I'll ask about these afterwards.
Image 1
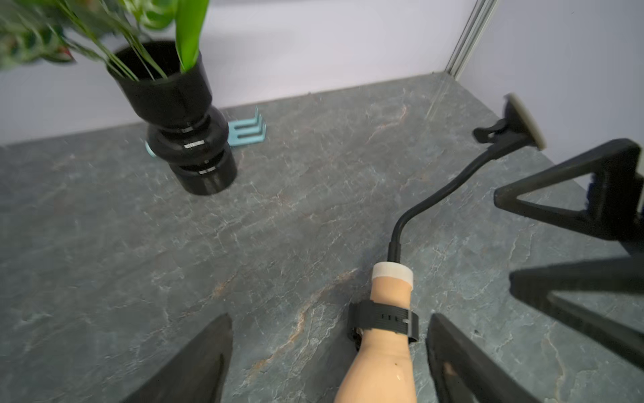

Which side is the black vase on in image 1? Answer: left
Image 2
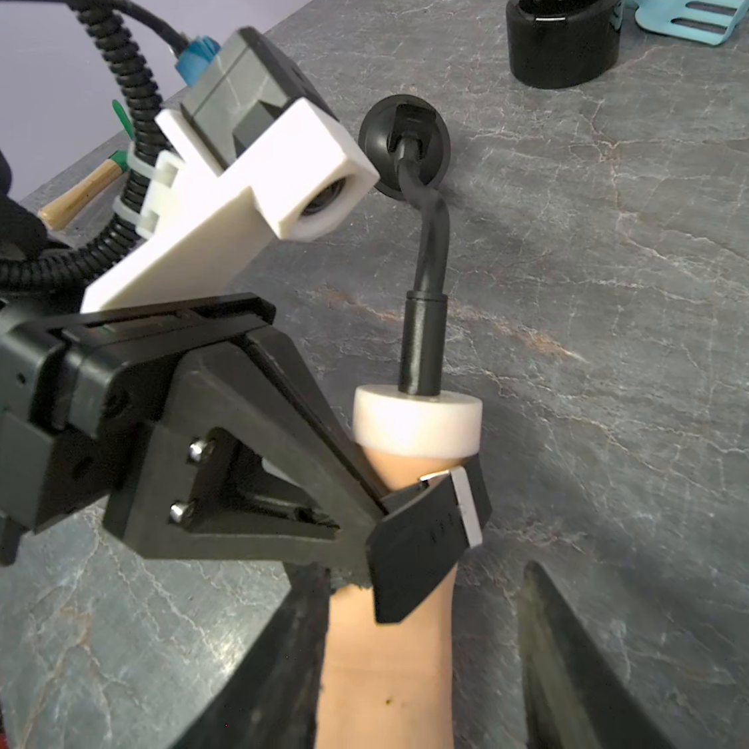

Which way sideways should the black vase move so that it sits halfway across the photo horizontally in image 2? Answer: left
